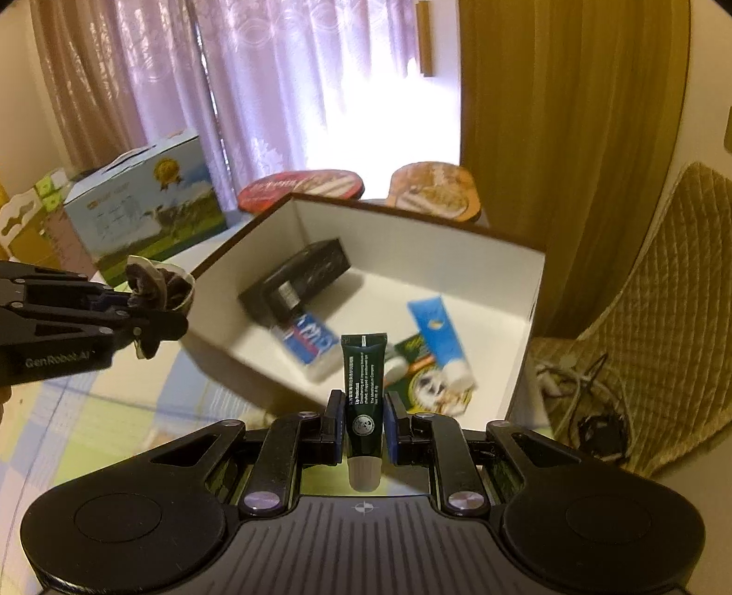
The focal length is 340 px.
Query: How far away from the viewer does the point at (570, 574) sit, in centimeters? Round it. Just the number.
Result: 3
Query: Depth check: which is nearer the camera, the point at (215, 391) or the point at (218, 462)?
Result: point at (218, 462)
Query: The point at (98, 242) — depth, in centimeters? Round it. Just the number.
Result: 49
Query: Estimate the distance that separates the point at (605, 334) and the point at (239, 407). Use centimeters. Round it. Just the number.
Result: 82
